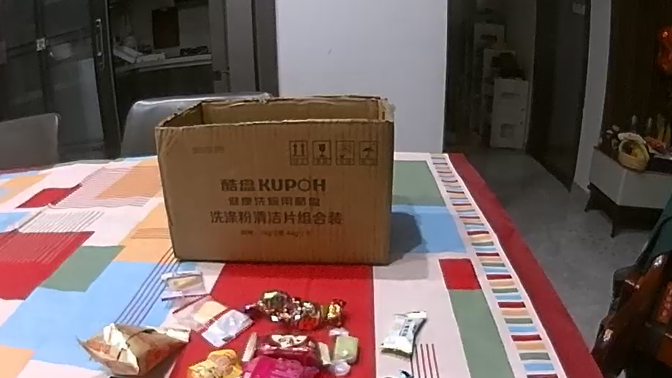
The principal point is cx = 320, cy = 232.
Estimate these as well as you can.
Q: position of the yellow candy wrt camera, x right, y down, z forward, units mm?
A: -84, 90, 309
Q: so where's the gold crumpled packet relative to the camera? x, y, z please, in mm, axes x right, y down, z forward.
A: -144, 76, 303
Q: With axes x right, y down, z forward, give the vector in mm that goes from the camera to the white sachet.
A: 61, 69, 357
